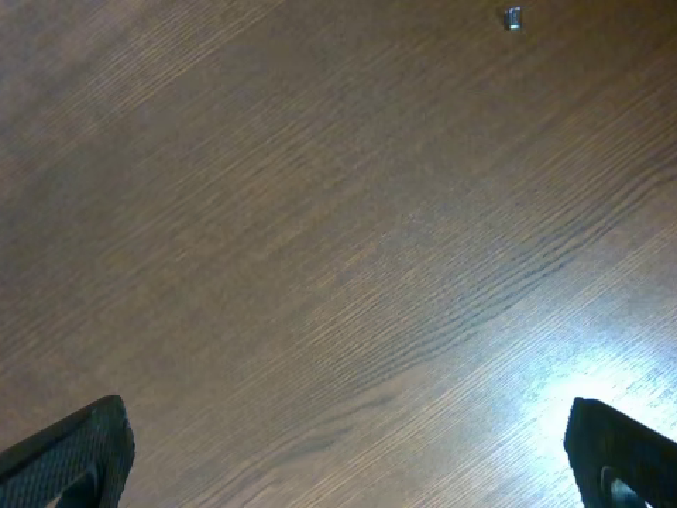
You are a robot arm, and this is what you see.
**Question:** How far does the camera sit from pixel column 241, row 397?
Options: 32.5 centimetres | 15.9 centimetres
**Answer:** 32.5 centimetres

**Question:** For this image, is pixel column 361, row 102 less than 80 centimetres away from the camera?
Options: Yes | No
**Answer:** Yes

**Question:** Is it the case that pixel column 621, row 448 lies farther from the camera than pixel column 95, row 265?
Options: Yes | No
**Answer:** No

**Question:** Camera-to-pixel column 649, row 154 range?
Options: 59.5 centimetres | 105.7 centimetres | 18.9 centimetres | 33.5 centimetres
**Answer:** 33.5 centimetres

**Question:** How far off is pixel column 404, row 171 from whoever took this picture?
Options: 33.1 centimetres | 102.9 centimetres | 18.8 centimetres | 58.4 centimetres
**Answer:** 33.1 centimetres

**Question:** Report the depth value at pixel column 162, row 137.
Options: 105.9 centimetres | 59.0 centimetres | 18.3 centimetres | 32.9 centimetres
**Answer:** 32.9 centimetres

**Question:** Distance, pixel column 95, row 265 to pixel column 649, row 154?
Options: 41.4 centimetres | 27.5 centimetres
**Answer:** 41.4 centimetres

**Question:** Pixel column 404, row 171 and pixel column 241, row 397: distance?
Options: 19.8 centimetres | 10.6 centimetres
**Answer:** 19.8 centimetres

